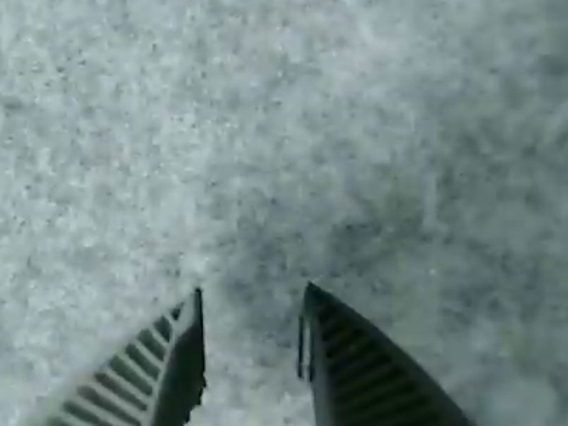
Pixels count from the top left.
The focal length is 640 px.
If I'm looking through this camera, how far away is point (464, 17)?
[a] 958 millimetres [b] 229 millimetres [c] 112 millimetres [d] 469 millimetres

c

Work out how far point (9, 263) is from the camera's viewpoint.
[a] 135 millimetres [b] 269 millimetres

a

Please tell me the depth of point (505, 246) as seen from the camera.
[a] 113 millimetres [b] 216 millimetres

a

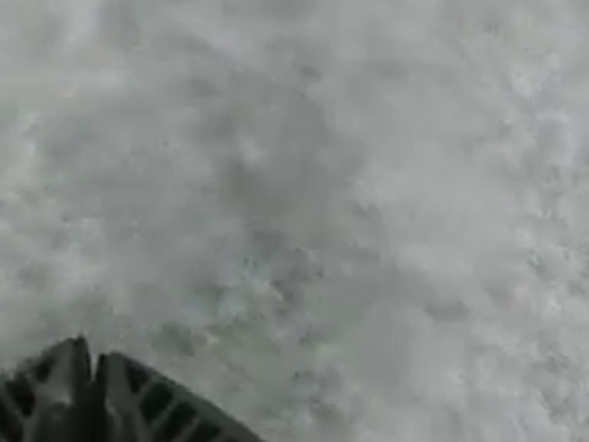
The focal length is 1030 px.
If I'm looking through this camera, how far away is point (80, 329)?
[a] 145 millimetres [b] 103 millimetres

a

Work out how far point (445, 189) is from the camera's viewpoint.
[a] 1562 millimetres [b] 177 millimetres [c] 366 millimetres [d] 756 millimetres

b

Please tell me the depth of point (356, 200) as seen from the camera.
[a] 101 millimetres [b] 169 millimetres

b

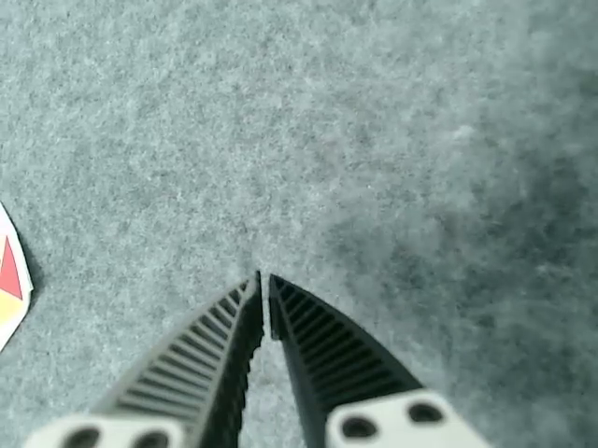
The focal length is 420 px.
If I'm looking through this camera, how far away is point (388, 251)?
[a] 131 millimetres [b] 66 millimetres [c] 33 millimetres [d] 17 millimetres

a

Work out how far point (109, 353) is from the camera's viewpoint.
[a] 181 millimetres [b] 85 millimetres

a

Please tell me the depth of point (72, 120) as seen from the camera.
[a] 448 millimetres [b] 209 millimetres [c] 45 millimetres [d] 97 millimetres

b

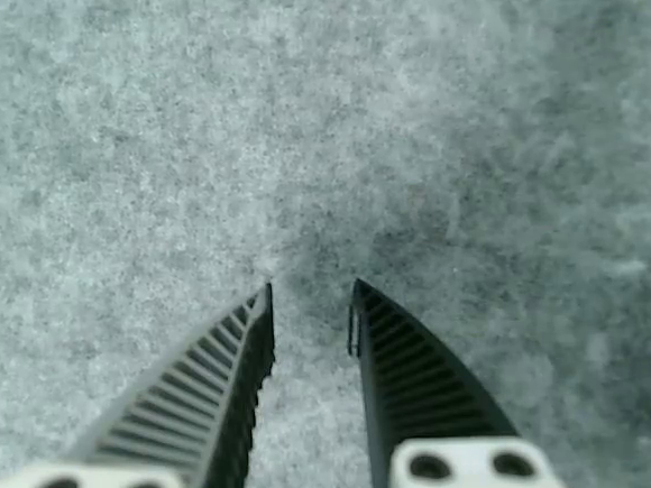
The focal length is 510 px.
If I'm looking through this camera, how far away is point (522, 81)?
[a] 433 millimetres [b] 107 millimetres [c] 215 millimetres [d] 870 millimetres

b

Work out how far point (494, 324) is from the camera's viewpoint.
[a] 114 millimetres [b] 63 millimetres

a

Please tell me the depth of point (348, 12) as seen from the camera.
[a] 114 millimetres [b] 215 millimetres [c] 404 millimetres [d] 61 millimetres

a

